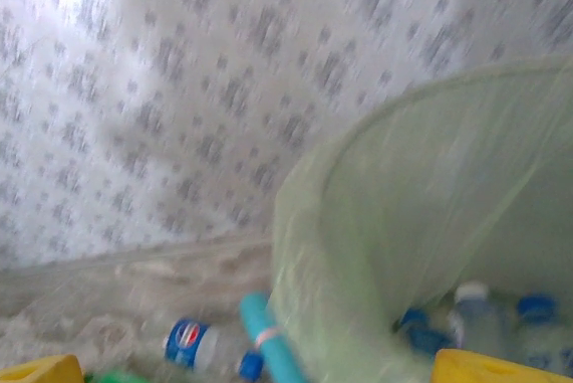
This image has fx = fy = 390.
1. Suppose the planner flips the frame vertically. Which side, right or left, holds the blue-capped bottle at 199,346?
left
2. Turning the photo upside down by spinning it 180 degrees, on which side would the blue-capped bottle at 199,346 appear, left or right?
right
